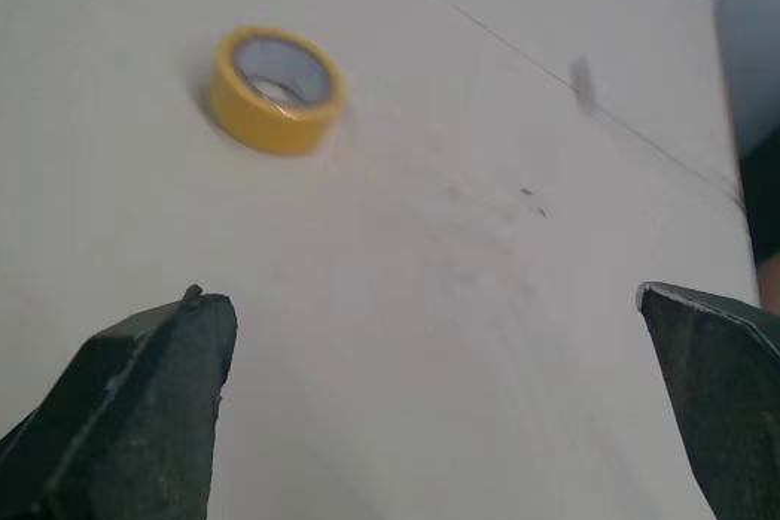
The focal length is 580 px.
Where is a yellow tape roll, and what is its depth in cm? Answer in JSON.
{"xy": [276, 93], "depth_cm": 21.5}
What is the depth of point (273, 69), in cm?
21.8
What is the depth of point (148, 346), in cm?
7.0
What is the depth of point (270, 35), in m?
0.21
